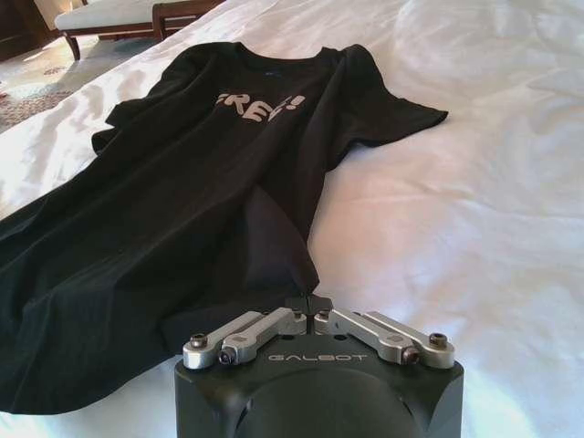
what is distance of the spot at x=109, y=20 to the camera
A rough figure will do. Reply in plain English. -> From the look of it, the spot at x=109, y=20 is 316 cm from the camera.
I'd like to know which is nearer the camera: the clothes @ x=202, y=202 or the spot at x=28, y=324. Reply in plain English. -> Weighing the clothes @ x=202, y=202 against the spot at x=28, y=324 for camera distance, the nearer is the spot at x=28, y=324.
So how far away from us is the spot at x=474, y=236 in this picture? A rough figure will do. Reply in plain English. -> In this image, the depth of the spot at x=474, y=236 is roughly 32 cm.
